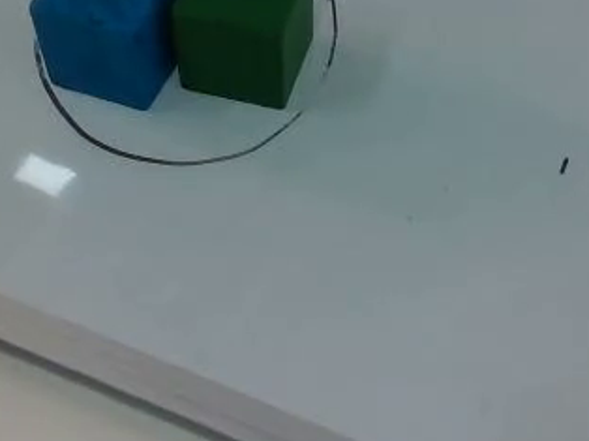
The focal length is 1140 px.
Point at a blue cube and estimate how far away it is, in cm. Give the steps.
Position in the image: (100, 12)
Edge pixels: (33, 2), (170, 36)
Size in pixels = sqrt((170 - 33)**2 + (36 - 2)**2) = 141 px
True size ~ 5.9 cm
Distance from the camera = focal length * true size / size in pixels = 1140 * 5.9 / 141 = 47.7 cm
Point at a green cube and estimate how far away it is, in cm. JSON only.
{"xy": [242, 8], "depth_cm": 46.7}
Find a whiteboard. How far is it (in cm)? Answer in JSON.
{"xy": [516, 205], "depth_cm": 46.2}
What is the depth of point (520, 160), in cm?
47.7
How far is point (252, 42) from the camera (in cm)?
46.8
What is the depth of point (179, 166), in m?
0.483
